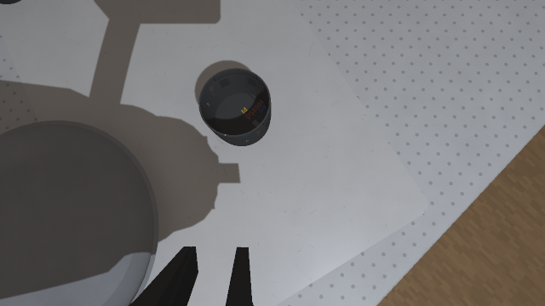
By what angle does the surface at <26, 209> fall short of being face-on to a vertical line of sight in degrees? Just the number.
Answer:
0
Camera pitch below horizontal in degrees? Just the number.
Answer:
79
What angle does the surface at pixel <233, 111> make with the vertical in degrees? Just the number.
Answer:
90
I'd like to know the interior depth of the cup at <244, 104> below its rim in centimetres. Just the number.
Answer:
3.7
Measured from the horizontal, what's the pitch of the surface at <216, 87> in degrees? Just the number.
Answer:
88
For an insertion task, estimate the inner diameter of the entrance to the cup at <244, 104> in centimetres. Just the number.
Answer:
4.7
